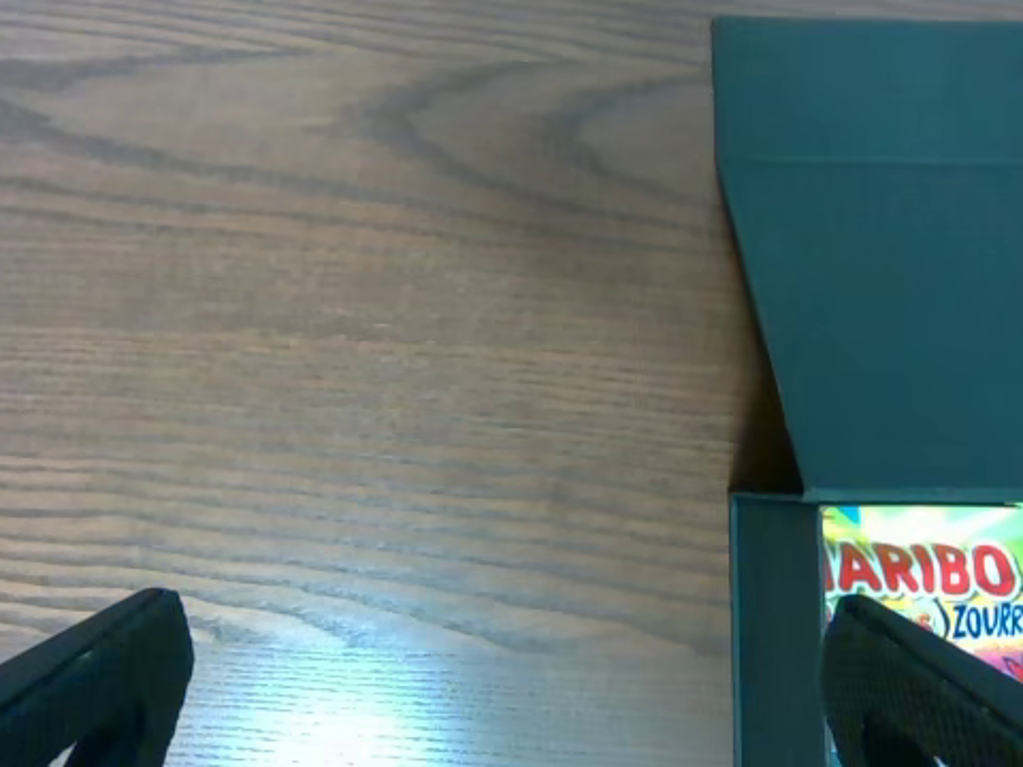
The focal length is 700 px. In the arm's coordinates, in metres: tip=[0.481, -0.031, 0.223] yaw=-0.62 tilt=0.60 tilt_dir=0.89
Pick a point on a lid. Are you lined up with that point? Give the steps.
Lid: at (960, 267)
Going straight down, the gripper lands at: (480, 528)
Error right in the image ~ 0.215 m
Error up in the image ~ 0.118 m
Image right, in the arm's axes = (cos(yaw), sin(yaw)) = (cos(-0.62), sin(-0.62)) = (0.814, -0.581)
Image up, in the arm's axes = (-sin(yaw), cos(yaw)) = (0.581, 0.814)
Move = error right * image right + error up * image up = 0.215 * (0.814, -0.581) + 0.118 * (0.581, 0.814) = (0.244, -0.029) m
New position = tip + move = (0.481, -0.031) + (0.244, -0.029) = (0.725, -0.060) m
Length of the move = sqrt(0.244**2 + (-0.029)**2) = 0.246 m
Lined up (within 0.02 m)? 0.246 >= 0.02, so no
